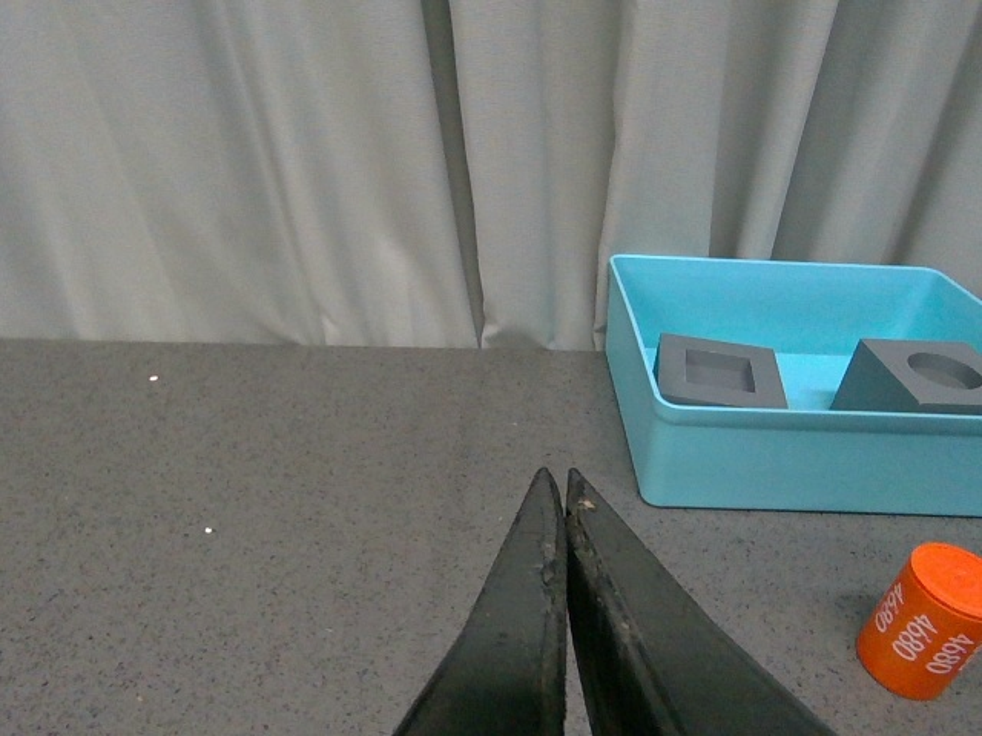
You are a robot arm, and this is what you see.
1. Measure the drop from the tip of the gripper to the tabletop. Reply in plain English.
The fingertips are 266 mm off the tabletop.
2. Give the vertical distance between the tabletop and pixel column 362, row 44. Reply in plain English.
Relative to the tabletop, the height of pixel column 362, row 44 is 285 mm.
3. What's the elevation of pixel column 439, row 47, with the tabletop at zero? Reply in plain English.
Pixel column 439, row 47 is 280 mm above the tabletop.
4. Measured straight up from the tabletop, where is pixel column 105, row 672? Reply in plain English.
Measured up from the tabletop, pixel column 105, row 672 is at 0 mm.
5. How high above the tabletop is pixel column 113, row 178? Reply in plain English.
Measured up from the tabletop, pixel column 113, row 178 is at 173 mm.
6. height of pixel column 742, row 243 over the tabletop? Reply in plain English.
Relative to the tabletop, the height of pixel column 742, row 243 is 117 mm.
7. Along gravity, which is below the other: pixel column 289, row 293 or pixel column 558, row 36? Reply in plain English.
The one that's lower is pixel column 289, row 293.
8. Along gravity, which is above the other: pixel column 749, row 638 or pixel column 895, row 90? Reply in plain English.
The one that's higher is pixel column 895, row 90.
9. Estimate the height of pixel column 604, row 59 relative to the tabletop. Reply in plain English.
Pixel column 604, row 59 is 275 mm above the tabletop.
